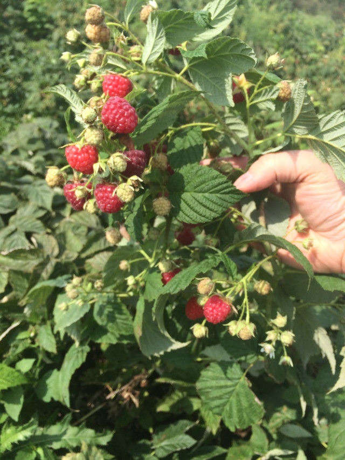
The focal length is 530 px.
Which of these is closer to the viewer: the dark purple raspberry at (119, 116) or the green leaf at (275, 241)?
the dark purple raspberry

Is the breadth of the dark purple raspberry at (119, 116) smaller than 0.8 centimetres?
no

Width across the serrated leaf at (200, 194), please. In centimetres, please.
roughly 4.8 centimetres

